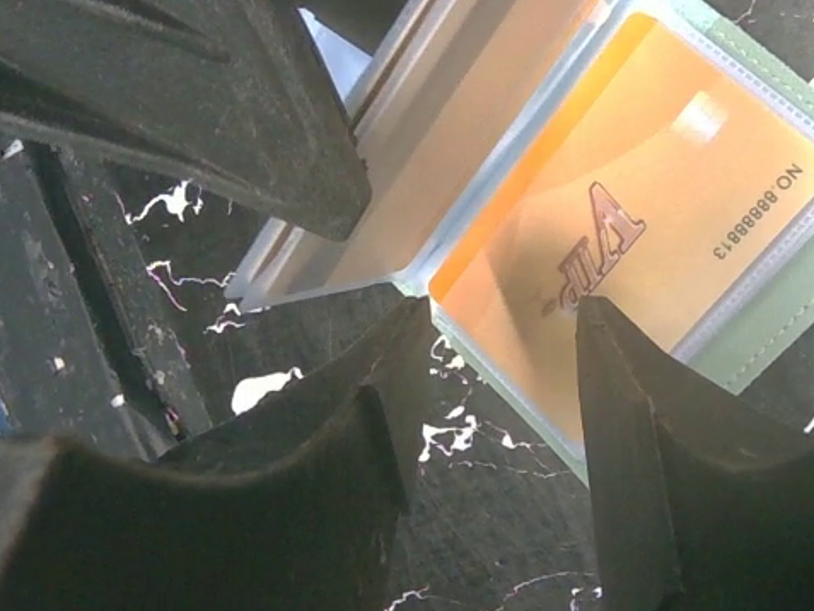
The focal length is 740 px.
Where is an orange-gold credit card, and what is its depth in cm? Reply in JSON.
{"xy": [662, 178], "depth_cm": 15.9}
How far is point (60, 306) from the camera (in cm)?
25.8
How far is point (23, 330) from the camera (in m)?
0.266
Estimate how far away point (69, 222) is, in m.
0.252
